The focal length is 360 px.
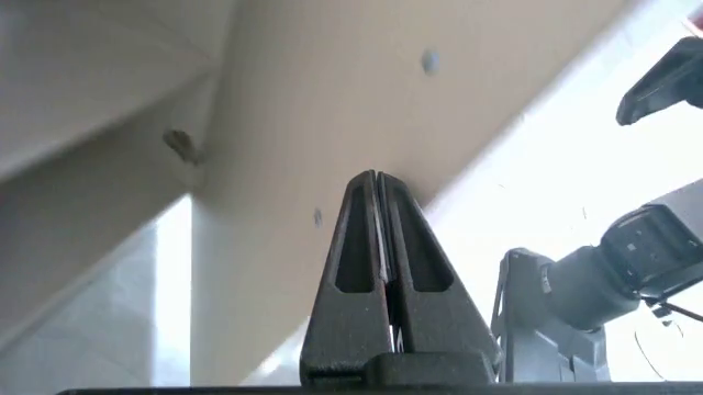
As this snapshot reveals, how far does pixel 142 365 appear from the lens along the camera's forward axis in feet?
1.913

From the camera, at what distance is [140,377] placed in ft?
1.879

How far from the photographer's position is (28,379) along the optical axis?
0.501 m

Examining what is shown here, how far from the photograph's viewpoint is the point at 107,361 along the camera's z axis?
562 mm

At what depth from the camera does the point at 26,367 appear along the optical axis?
1.656 ft
